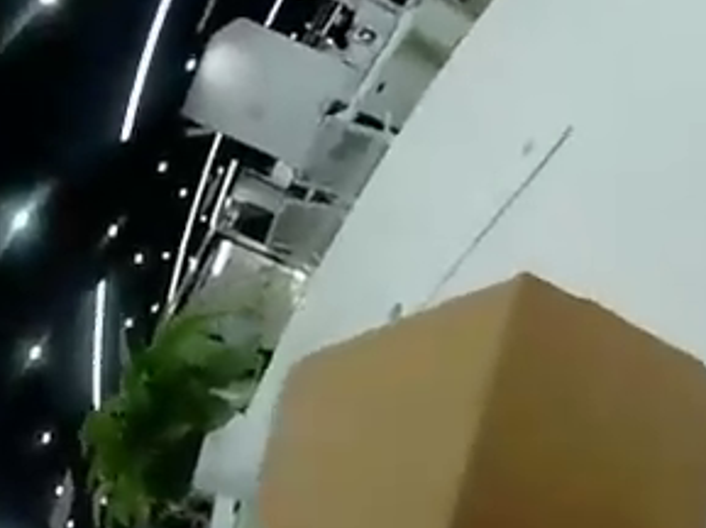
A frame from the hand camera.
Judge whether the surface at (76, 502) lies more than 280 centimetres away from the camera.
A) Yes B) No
A)
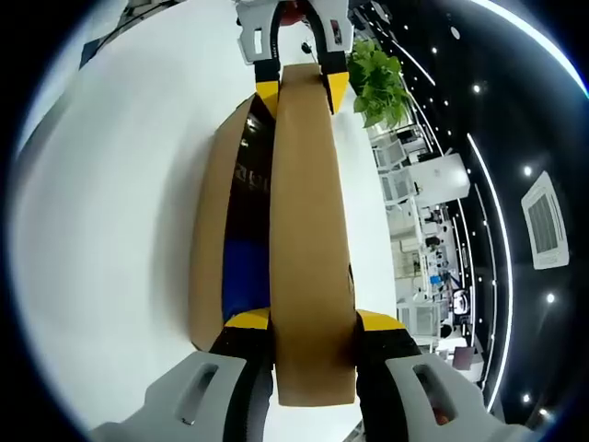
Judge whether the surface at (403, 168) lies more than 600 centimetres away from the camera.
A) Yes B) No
B)
